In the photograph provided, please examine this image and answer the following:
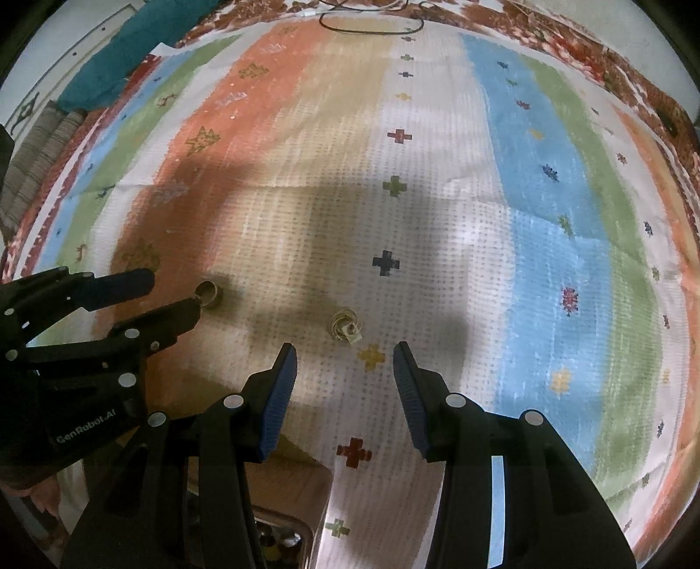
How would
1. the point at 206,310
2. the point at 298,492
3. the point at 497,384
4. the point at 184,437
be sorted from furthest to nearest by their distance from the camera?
1. the point at 206,310
2. the point at 497,384
3. the point at 298,492
4. the point at 184,437

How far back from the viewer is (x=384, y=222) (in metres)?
0.17

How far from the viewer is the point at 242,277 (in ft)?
0.55

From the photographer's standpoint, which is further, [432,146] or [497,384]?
[432,146]

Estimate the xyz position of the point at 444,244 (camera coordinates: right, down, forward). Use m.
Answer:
(0.060, -0.027, 0.161)

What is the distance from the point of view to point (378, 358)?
147 millimetres

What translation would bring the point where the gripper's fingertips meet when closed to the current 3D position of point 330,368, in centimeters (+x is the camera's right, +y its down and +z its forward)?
(-1.1, 1.0, 1.9)

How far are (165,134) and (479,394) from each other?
0.39 metres

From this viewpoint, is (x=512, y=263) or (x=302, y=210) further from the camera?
(x=302, y=210)

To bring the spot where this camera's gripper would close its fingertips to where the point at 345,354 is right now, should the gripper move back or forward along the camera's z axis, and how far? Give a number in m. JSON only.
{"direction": "forward", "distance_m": 0.020}

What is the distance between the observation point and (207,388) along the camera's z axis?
14.7 centimetres

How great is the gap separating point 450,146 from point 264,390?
212 millimetres

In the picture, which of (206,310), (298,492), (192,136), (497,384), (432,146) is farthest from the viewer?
(192,136)

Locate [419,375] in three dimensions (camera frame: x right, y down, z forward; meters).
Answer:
(0.026, 0.033, 0.094)

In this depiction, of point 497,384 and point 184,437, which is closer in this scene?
point 184,437

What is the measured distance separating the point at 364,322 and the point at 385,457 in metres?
0.08

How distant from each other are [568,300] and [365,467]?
0.573 feet

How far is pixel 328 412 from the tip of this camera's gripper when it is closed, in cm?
3.9

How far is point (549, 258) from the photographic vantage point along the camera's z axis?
0.15m

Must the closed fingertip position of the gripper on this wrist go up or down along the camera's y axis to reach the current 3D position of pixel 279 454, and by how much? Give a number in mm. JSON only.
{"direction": "down", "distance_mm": 64}

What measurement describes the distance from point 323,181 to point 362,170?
0.096 ft

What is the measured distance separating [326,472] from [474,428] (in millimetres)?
107

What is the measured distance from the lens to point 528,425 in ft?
0.20

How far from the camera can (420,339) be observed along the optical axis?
5.82 inches

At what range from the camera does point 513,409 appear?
5.12 inches

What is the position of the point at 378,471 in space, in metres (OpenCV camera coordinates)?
(0.017, 0.106, 0.127)

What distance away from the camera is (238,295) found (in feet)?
0.54
